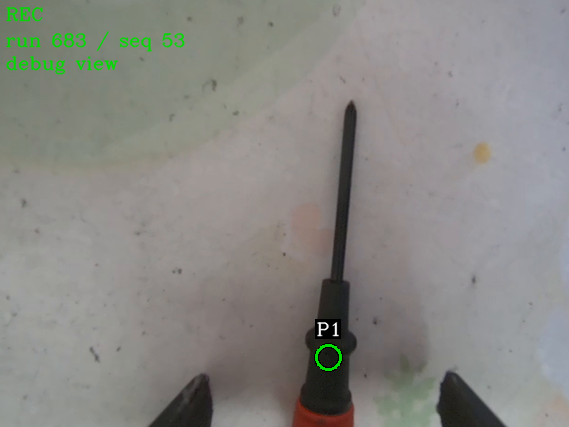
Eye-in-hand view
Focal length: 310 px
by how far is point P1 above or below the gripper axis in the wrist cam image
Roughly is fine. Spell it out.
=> fourteen millimetres up
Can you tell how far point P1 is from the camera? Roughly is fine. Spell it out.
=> ninety millimetres
